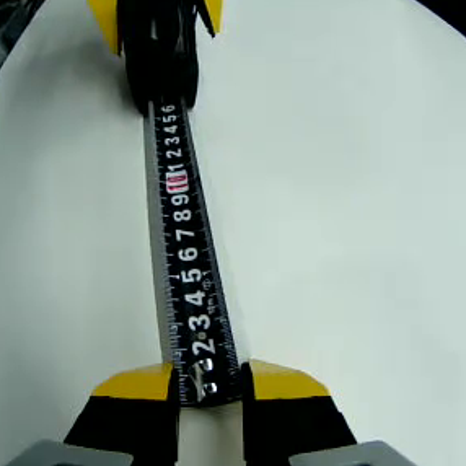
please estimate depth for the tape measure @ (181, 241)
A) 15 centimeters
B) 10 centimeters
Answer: A) 15 centimeters
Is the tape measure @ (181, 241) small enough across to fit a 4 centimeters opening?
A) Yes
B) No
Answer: A) Yes
